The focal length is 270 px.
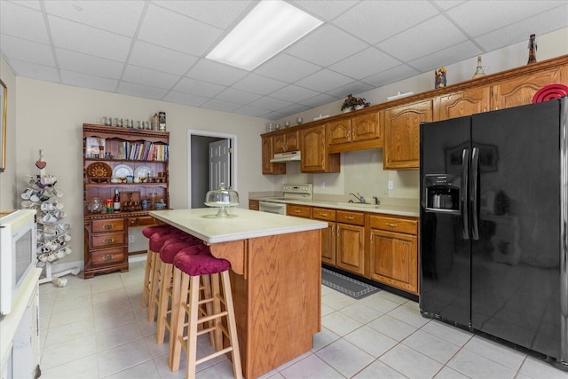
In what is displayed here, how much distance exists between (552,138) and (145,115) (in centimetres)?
461

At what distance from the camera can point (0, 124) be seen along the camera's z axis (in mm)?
2701

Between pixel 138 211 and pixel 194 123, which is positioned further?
pixel 194 123

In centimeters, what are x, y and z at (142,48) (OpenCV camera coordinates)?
(-135, -135, 261)

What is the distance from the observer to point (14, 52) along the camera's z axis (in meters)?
2.68

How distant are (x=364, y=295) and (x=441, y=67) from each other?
260 cm

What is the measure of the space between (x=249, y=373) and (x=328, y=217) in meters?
2.23

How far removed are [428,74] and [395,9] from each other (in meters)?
1.40

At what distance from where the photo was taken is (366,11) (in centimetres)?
207

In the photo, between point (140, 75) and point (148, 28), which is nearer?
point (148, 28)

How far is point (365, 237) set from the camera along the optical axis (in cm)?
316

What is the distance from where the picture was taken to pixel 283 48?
8.65 ft

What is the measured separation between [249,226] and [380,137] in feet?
7.32

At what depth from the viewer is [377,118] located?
10.9 feet

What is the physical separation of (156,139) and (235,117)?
1566mm

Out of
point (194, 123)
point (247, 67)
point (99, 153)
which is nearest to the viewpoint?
point (247, 67)

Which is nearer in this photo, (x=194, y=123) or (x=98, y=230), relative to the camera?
(x=98, y=230)

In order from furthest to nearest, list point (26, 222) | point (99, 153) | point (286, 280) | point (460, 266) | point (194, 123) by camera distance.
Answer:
1. point (194, 123)
2. point (99, 153)
3. point (460, 266)
4. point (286, 280)
5. point (26, 222)

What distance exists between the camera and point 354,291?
3.03 m

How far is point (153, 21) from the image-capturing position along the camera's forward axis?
219 centimetres

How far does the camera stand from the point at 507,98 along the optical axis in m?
2.31

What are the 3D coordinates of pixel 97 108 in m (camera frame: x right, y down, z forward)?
(-2.60, -1.12, 3.81)

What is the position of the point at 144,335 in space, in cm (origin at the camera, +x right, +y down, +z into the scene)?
(-109, 115, 214)
